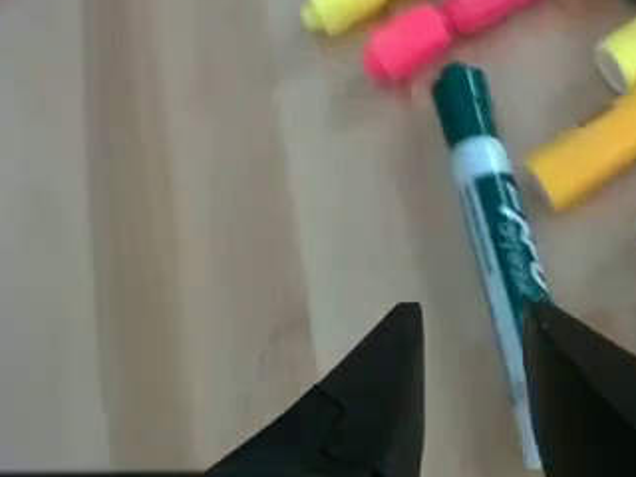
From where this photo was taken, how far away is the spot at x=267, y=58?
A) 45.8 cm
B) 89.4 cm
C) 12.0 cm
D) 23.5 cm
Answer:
D) 23.5 cm
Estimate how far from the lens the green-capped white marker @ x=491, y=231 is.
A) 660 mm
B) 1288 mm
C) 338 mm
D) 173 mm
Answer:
D) 173 mm
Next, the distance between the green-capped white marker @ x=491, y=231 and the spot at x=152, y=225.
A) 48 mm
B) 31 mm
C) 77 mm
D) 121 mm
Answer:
D) 121 mm
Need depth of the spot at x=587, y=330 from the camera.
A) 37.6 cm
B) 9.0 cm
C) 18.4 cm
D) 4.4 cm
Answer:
B) 9.0 cm
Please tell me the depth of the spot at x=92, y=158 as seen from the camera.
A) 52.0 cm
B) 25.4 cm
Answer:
B) 25.4 cm
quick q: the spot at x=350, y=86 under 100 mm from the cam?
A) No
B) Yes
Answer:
A) No
